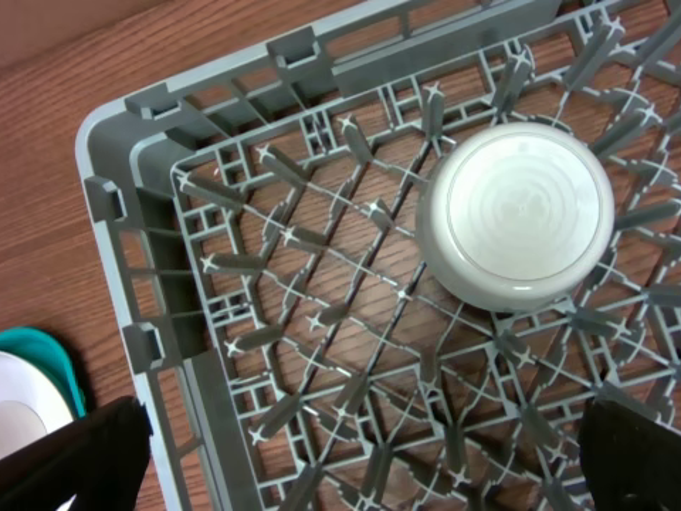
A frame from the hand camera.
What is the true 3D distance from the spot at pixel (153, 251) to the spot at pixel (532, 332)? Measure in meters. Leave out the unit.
0.269
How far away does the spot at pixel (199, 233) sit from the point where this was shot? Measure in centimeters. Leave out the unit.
36.1
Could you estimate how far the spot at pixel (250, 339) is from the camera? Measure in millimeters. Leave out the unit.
340
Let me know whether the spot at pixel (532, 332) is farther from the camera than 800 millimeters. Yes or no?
no
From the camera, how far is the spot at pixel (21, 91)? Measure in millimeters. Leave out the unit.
425
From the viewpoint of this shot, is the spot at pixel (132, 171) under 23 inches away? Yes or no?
yes
